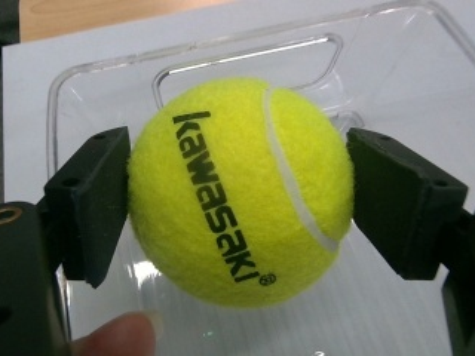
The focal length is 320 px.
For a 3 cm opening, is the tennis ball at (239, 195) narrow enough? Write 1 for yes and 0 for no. 0
